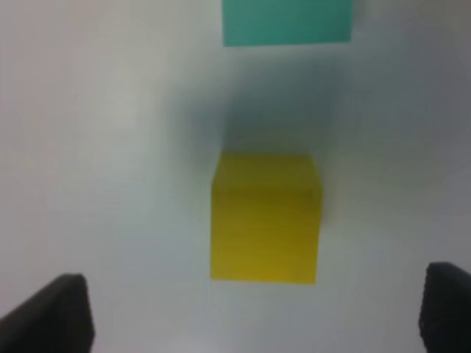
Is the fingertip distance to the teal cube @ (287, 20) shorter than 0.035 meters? No.
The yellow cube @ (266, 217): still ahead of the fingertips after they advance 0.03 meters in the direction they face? Yes.
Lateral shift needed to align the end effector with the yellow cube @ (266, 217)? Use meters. 0.009 meters to the right.
